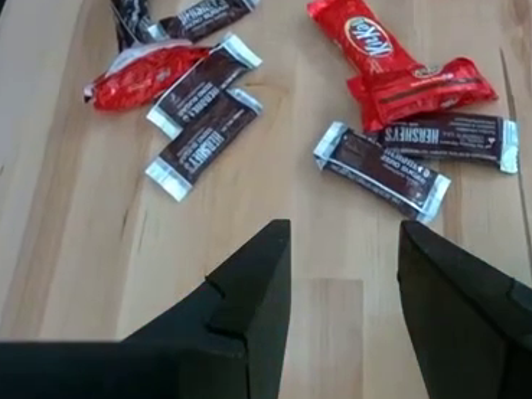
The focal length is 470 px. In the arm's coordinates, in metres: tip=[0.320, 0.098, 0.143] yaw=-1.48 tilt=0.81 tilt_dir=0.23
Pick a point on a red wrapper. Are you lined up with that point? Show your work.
Red wrapper: at (339, 12)
Going straight down, the gripper lands at: (373, 325)
Offset right in the image: about -0.010 m
Offset up in the image: about 0.190 m
Image right, in the arm's axes = (cos(yaw), sin(yaw)) = (cos(-1.48), sin(-1.48)) = (0.091, -0.996)
Image up, in the arm's axes = (-sin(yaw), cos(yaw)) = (0.996, 0.091)
Move = offset right * image right + offset up * image up = -0.010 * (0.091, -0.996) + 0.190 * (0.996, 0.091) = (0.188, 0.027) m
Target = tip + move = (0.320, 0.098) + (0.188, 0.027) = (0.508, 0.125) m
Distance to move = sqrt(0.188^2 + 0.027^2) = 0.190 m
Lined up (within 0.02 m)? 0.190 >= 0.02, so no
